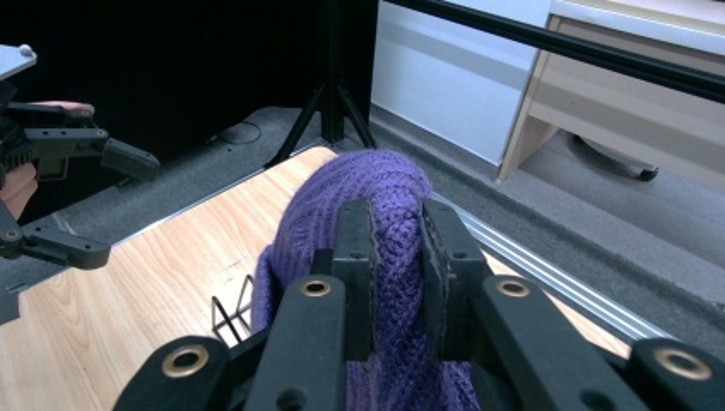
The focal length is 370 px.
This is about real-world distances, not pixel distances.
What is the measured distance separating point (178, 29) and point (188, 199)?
0.626 meters

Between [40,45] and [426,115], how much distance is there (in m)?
1.370

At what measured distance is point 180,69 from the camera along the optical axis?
1375 millimetres

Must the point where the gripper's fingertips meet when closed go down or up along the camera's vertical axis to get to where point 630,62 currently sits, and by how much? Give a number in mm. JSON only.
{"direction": "up", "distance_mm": 318}

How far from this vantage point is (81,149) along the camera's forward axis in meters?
0.275

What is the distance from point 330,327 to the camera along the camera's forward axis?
6.0 centimetres

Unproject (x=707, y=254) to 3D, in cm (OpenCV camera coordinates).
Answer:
(122.9, 17.5, 131.5)

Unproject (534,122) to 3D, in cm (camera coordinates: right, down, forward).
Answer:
(70.3, -33.7, 151.0)

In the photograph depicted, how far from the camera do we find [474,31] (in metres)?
1.340

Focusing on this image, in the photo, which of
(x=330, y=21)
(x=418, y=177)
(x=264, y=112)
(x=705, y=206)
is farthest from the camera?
(x=264, y=112)

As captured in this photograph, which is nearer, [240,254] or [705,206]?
[240,254]

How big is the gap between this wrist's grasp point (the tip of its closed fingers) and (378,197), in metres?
0.013

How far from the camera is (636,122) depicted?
45.39 inches

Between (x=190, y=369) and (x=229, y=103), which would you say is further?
(x=229, y=103)

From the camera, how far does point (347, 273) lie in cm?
7.7

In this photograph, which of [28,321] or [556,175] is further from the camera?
[556,175]

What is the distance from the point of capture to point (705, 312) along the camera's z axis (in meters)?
1.157

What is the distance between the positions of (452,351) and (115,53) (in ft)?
4.807

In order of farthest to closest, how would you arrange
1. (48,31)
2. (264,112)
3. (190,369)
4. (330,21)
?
(264,112), (330,21), (48,31), (190,369)

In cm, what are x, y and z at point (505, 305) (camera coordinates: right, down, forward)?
(2.5, 1.8, 6.5)

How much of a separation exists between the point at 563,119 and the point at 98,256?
4.680ft

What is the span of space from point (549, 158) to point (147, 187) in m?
1.774

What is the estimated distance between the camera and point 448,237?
0.085m

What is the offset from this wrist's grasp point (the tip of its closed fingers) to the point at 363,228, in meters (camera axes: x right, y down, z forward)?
(-0.008, -0.001, -0.022)

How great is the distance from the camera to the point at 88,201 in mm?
1465

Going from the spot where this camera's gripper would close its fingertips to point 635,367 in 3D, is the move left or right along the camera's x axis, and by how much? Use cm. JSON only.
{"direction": "right", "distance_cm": 3.3}

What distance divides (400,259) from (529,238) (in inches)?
55.71
